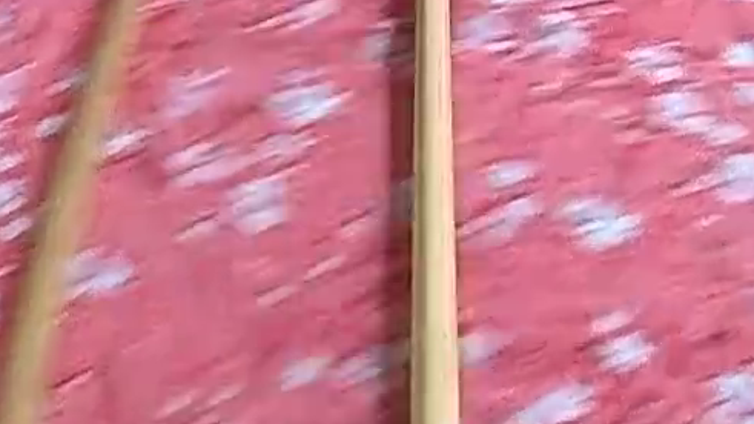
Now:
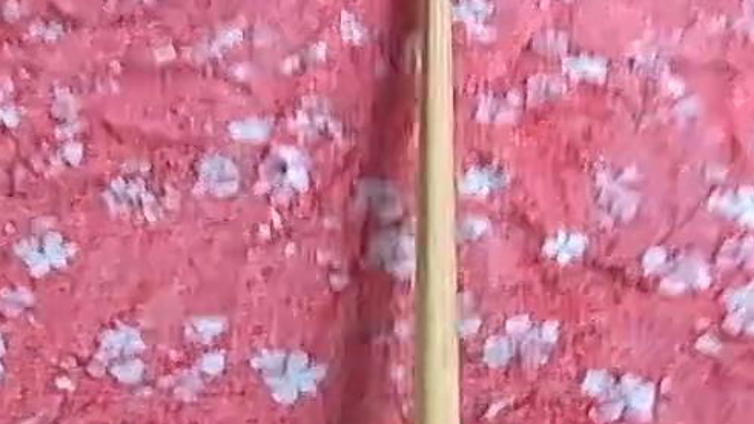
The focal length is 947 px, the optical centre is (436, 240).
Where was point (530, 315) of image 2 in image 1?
out of view
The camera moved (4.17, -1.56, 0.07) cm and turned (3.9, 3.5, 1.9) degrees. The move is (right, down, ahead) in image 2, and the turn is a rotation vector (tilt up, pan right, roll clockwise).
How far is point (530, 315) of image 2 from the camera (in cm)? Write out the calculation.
Match in image 1: out of view, so can't triangulate
Depth ≈ 16.2 cm
